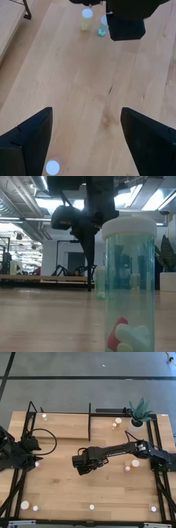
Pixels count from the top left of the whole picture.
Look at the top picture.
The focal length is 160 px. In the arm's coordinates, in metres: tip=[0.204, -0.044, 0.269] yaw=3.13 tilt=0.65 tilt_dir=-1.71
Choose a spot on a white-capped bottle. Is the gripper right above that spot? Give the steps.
White-capped bottle: pixel (53, 168)
Going straight down, the gripper lands at: (65, 132)
Offset right in the picture: about -0.025 m
Offset up in the picture: about -0.069 m
Picture right, in the arm's axes = (cos(yaw), sin(yaw)) = (cos(3.13), sin(3.13)) = (-1.000, 0.012)
Picture up, in the arm's axes = (-sin(yaw), cos(yaw)) = (-0.012, -1.000)
Move = offset right * picture right + offset up * picture up = -0.025 * (-1.000, 0.012) + (-0.069) * (-0.012, -1.000) = (0.026, 0.069) m
Target = tip + move = (0.204, -0.044) + (0.026, 0.069) = (0.230, 0.025) m
Length of the move = sqrt(0.026^2 + 0.069^2) = 0.074 m
Lined up (within 0.02 m)? 0.074 >= 0.02, so no
